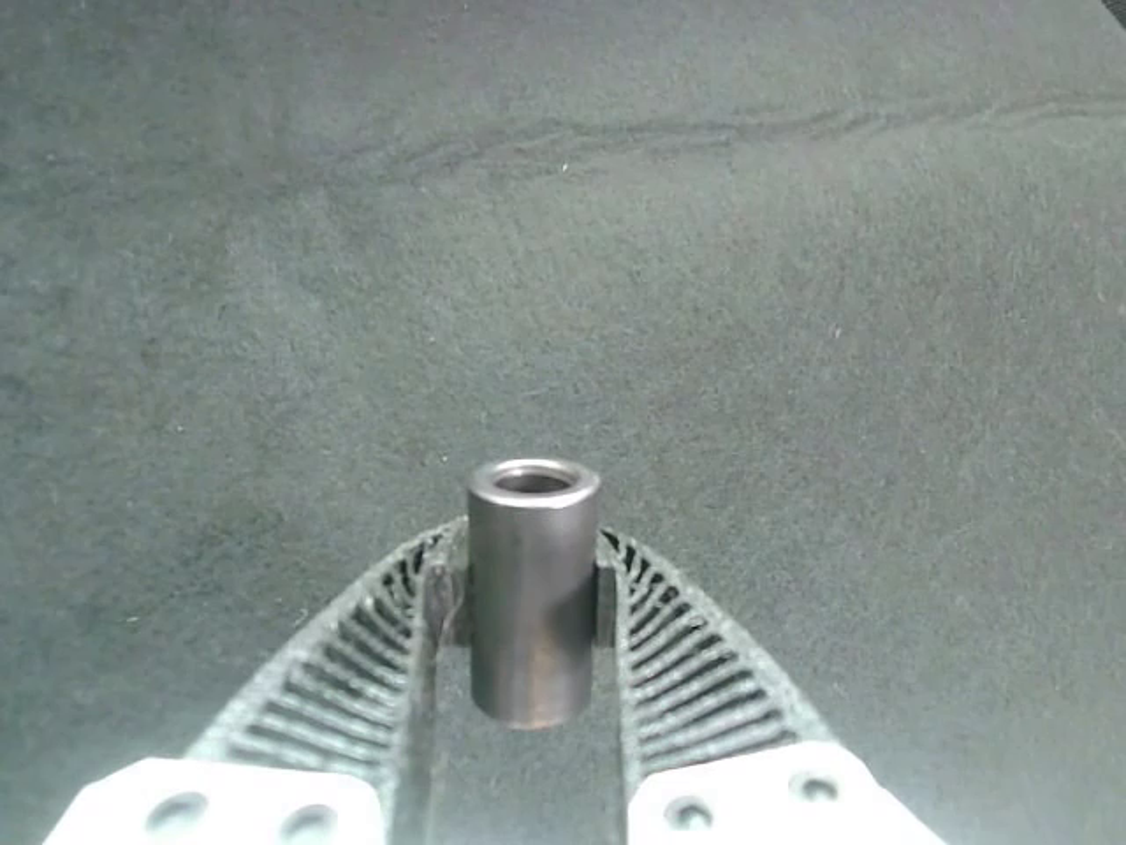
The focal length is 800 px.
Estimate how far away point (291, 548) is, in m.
0.17
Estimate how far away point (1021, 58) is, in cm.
33.0
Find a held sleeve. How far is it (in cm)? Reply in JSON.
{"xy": [530, 590], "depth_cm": 11.6}
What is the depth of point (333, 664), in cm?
9.6
